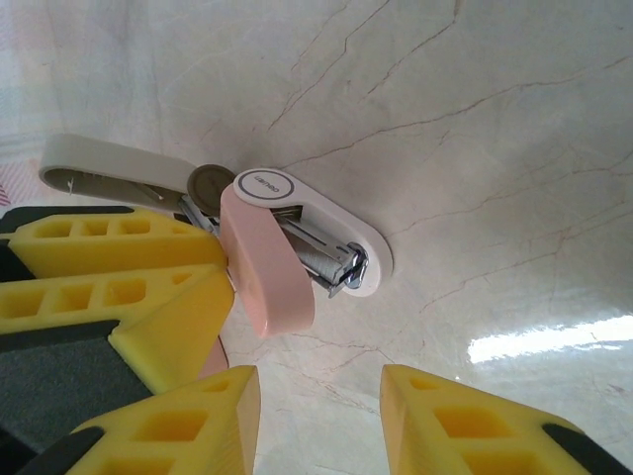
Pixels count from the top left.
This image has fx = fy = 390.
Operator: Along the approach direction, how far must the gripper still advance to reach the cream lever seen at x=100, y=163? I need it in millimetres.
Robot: 79 millimetres
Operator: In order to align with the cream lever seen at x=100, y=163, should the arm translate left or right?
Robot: Left
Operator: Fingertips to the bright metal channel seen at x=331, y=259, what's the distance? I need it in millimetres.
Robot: 49 millimetres
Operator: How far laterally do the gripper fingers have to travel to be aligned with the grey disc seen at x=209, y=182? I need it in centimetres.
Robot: Left: 4.7 centimetres
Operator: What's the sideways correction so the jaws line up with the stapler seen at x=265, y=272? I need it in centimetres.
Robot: Left: 1.5 centimetres
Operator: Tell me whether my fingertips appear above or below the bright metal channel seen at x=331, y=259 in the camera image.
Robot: Below
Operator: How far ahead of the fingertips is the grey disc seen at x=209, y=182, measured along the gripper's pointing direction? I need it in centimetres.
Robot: 9.6 centimetres
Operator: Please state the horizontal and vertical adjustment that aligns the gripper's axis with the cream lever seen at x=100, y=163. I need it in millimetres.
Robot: Left: 84 millimetres; up: 32 millimetres
